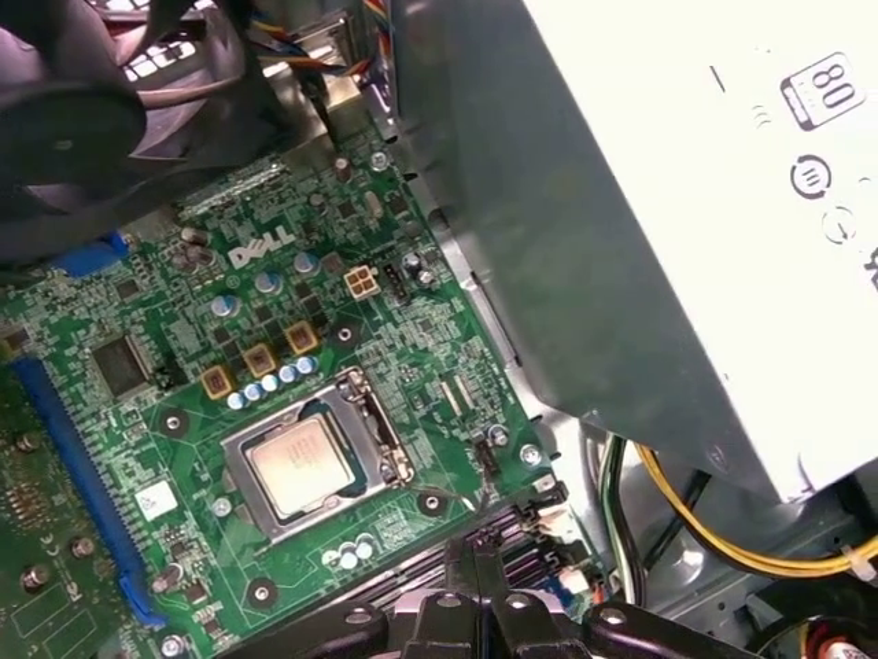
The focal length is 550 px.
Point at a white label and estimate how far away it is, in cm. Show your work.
Pixel: (157, 500)
Edge pixels: (140, 508), (172, 492)
Span in the image = √((172 − 140)² + (508 − 492)²) = 36 px
Physical span ≈ 1.4 cm
Distance = focal length × physical span / span in the image = 550 × 1.4 / 36 = 21.4 cm
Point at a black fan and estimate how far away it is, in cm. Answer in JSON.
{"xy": [99, 150], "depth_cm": 12.5}
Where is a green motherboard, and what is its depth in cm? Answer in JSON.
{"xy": [291, 411], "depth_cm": 20.8}
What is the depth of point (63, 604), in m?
0.168
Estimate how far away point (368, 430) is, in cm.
20.7
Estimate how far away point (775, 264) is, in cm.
7.9
